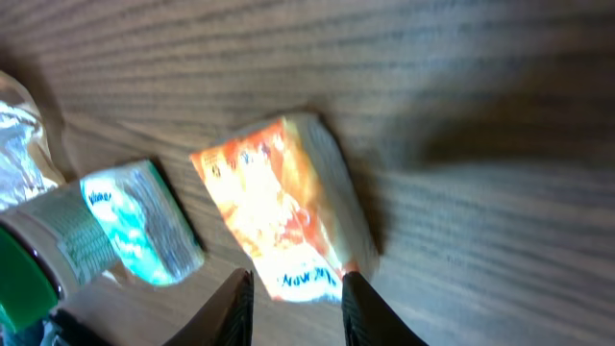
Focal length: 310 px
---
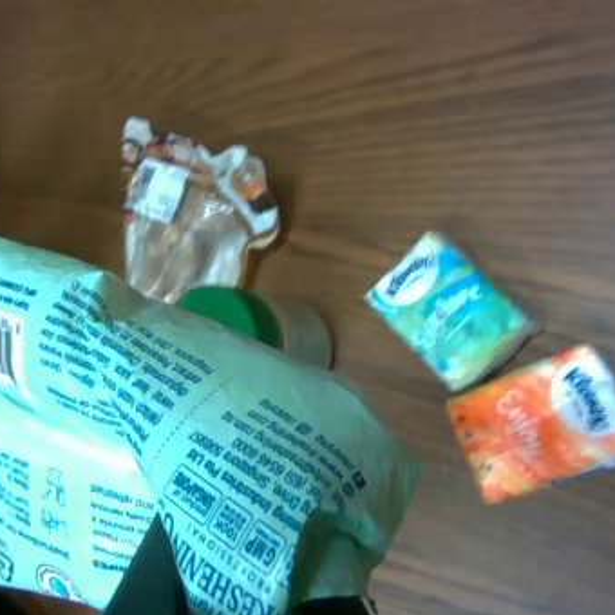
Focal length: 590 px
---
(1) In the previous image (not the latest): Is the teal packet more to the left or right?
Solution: left
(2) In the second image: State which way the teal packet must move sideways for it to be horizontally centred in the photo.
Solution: left
